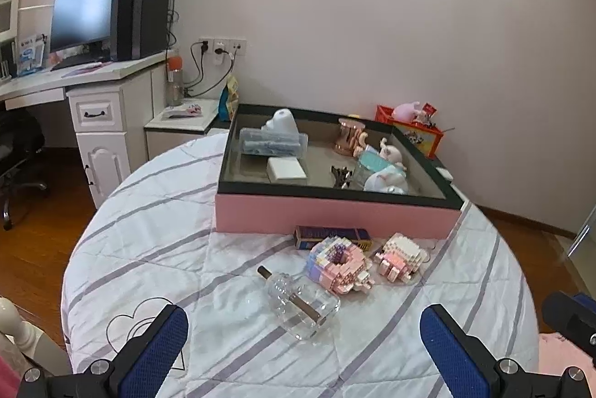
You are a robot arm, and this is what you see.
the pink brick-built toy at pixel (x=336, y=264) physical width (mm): 63
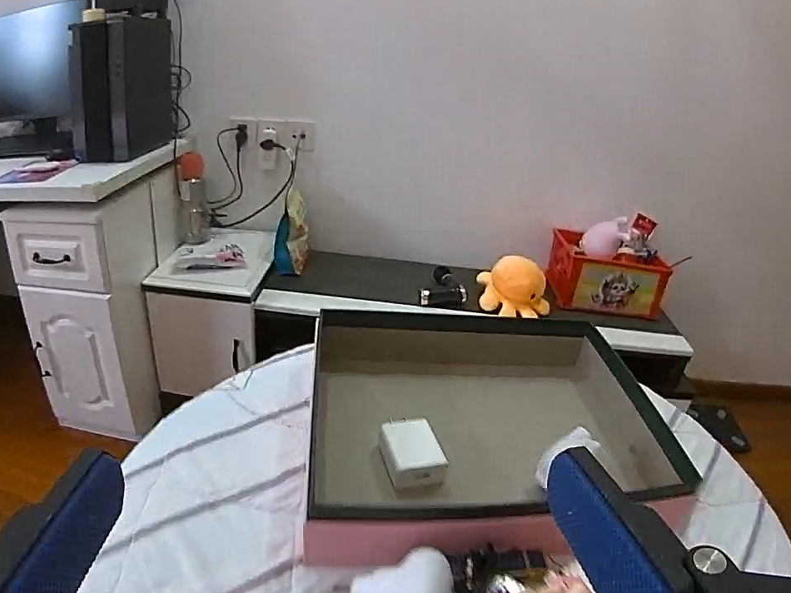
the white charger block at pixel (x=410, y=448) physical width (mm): 44
